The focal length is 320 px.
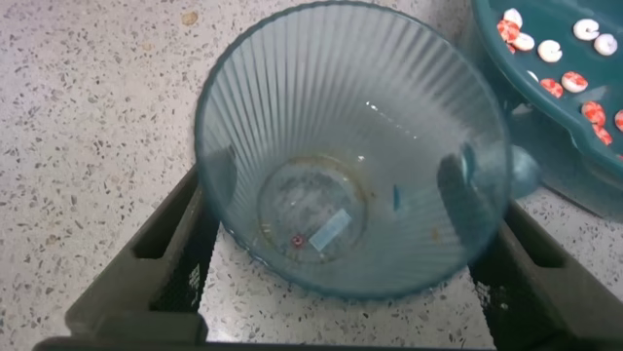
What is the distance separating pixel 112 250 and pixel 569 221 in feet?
0.89

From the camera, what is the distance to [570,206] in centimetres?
20.2

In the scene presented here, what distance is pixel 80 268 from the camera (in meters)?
0.16

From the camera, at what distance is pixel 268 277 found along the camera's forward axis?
0.17 m

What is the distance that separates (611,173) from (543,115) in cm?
3.8

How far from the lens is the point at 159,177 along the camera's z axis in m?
0.18

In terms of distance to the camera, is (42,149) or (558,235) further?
(558,235)

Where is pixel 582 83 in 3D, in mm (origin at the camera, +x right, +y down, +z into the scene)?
(197, -69, 226)

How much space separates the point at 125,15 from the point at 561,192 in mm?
299

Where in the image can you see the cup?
(350, 117)

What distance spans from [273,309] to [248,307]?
13 millimetres

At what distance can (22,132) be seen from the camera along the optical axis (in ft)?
0.58

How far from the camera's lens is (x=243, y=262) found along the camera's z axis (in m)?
0.17

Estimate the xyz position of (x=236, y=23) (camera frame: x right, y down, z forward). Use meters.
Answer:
(-0.050, -0.106, 0.216)

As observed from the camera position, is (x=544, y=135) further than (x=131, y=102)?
No

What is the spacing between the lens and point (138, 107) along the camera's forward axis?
0.622 ft

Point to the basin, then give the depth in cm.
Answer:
(574, 171), 15.3 cm

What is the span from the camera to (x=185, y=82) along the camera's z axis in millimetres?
198
